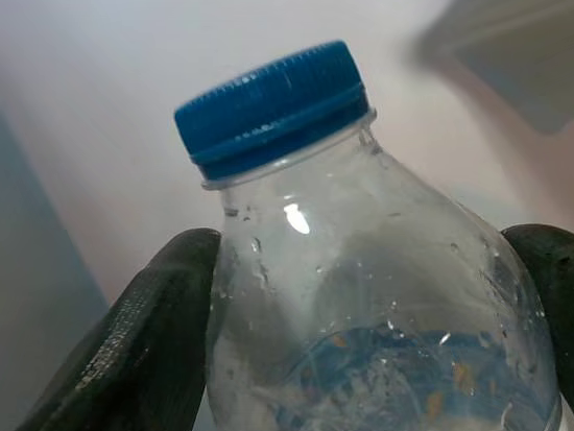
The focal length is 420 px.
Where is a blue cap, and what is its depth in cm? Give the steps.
Location: (272, 98)
Opposite edges: (186, 148), (359, 74)
Size in pixels = √((359 − 186)² + (148 − 74)²) = 188 px
Physical size ≈ 3.0 cm
Distance = focal length × physical size / size in pixels = 420 × 3.0 / 188 = 6.7 cm
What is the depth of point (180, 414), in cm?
7.5
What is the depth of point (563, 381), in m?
0.076
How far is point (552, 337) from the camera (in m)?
0.076
